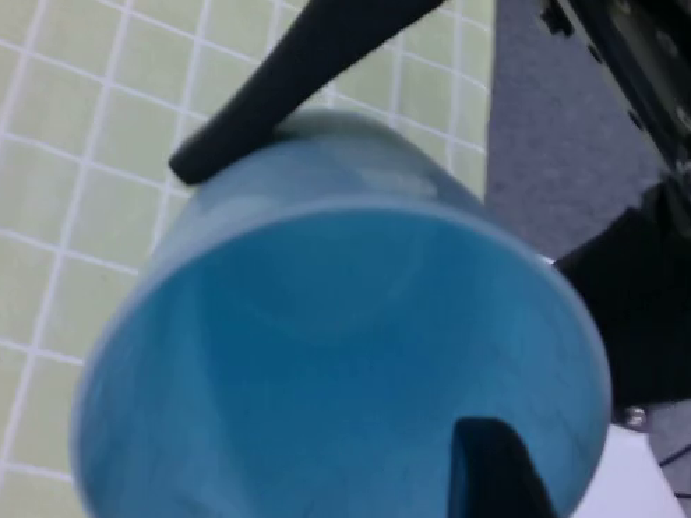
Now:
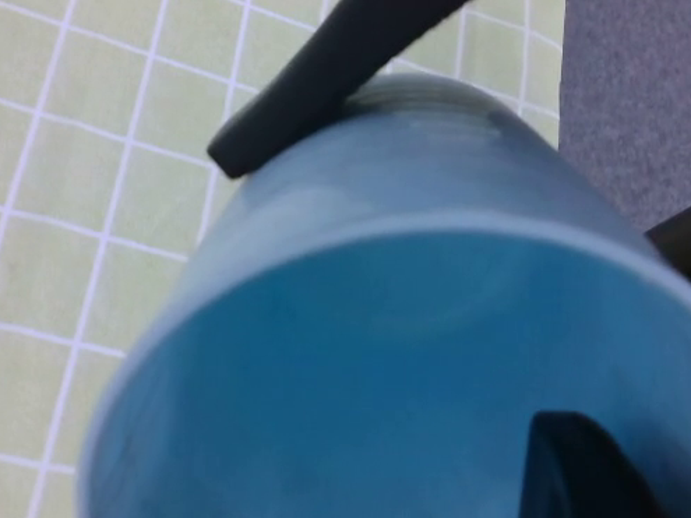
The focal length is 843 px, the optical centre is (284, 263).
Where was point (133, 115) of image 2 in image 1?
[90, 137]
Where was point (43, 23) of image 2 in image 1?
[6, 48]
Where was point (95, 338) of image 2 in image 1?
[51, 345]
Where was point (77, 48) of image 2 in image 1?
[38, 73]
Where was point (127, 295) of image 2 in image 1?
[82, 305]
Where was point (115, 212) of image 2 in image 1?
[71, 228]
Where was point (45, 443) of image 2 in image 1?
[3, 442]
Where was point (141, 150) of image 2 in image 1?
[97, 170]
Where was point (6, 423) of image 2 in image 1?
out of view
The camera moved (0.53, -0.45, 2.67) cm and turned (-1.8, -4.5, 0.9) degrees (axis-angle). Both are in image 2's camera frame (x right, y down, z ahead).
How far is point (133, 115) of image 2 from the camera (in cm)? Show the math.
Match in image 1: (90, 137)
Lens distortion: small
Corrected for the turn = (90, 137) rotated by (1.8, 4.5, -0.9) degrees = (156, 114)
Parallax in x = 156 - 133 = 23 px
Pixels from centre = 156 - 284 = -128 px
Depth = (focal length * move right - pixels from centre * move ahead) / parallax = (843 * 0.53 - (-128) * 2.67) / 23 = (446.79 - (-341.76)) / 23 = 788.55 / 23 = 34.3 cm
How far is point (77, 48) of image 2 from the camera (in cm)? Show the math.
Match in image 1: (38, 73)
Lens distortion: small
Corrected for the turn = (38, 73) rotated by (1.8, 4.5, -0.9) degrees = (104, 52)
Parallax in x = 104 - 77 = 27 px
Pixels from centre = 104 - 284 = -180 px
Depth = (focal length * move right - pixels from centre * move ahead) / parallax = (843 * 0.53 - (-180) * 2.67) / 27 = (446.79 - (-480.6)) / 27 = 927.39 / 27 = 34.3 cm
